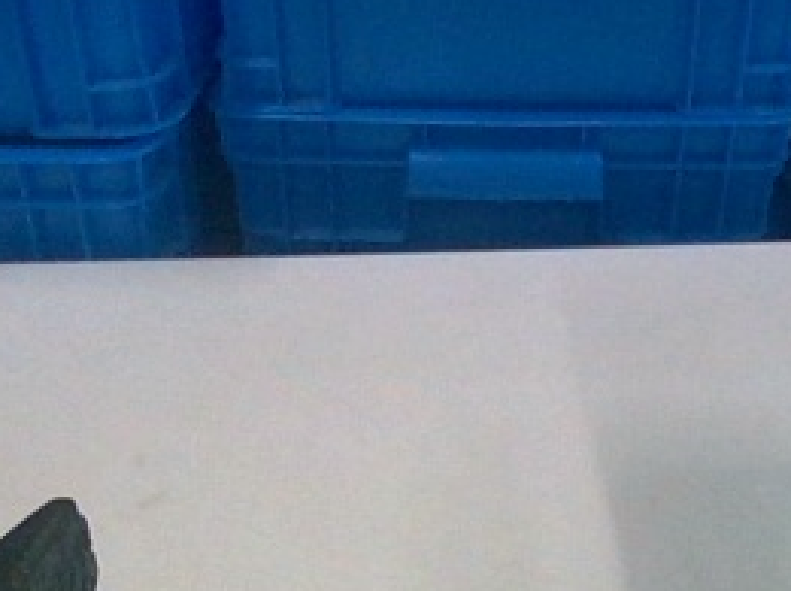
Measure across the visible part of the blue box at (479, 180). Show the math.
Physical size ≈ 29.1 cm
Edges: (237, 180), (774, 180)
Size in the image = 774 − 237 = 537 px
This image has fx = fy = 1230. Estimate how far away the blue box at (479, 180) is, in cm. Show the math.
Depth = focal length × physical size ÷ size in the image = 1230 × 29.1 ÷ 537 = 66.7 cm
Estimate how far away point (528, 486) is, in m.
0.468
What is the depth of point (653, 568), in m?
0.430
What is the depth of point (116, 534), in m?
0.446
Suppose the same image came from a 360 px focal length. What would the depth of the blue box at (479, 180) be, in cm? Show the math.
Depth = focal length × physical size ÷ size in the image = 360 × 29.1 ÷ 537 = 19.5 cm
